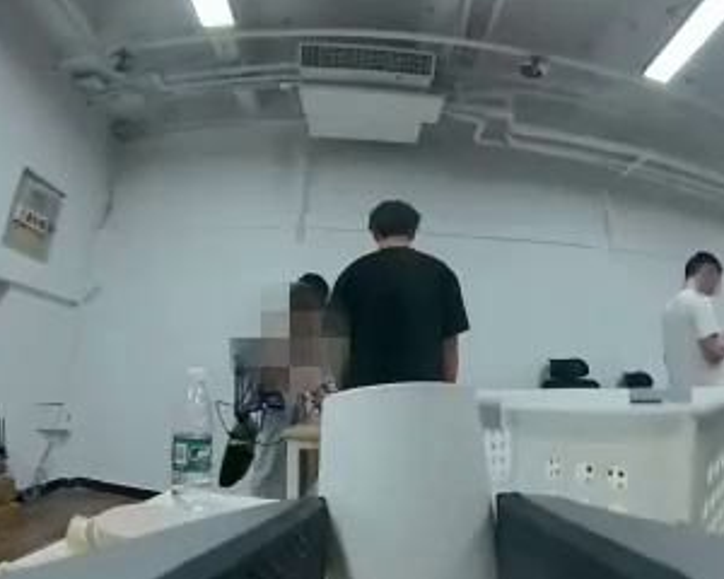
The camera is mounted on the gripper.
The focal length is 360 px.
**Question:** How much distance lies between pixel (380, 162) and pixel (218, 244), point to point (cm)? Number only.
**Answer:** 145.8

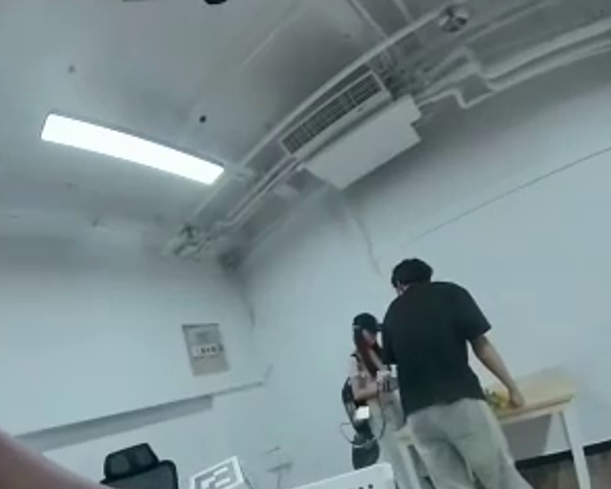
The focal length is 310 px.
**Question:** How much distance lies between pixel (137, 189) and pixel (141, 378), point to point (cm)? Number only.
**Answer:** 170.5

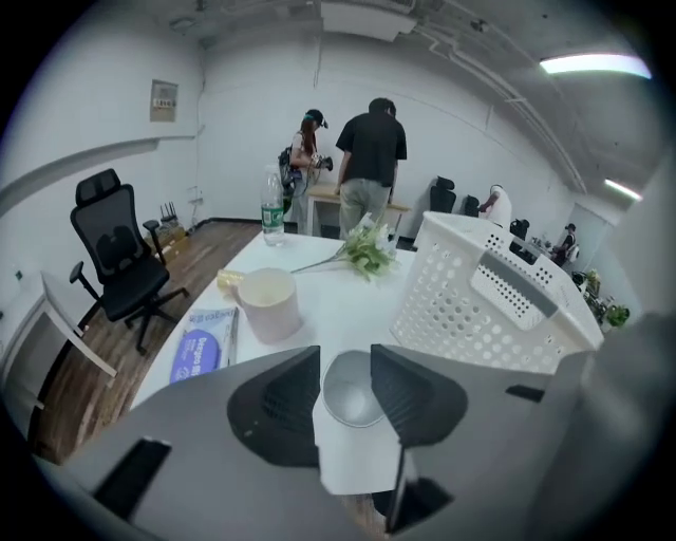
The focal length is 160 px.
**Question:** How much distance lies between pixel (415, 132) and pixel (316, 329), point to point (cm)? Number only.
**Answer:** 267.6

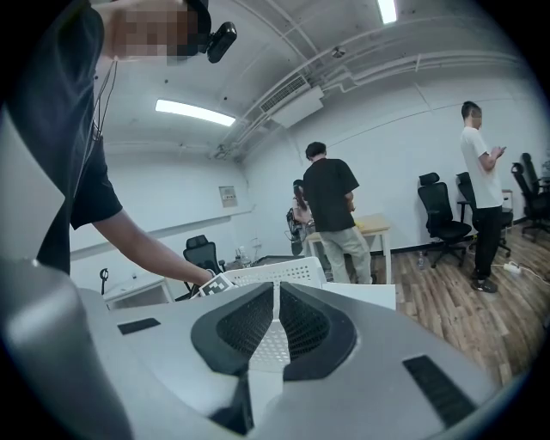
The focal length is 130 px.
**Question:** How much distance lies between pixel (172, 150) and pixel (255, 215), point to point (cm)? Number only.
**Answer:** 264.1

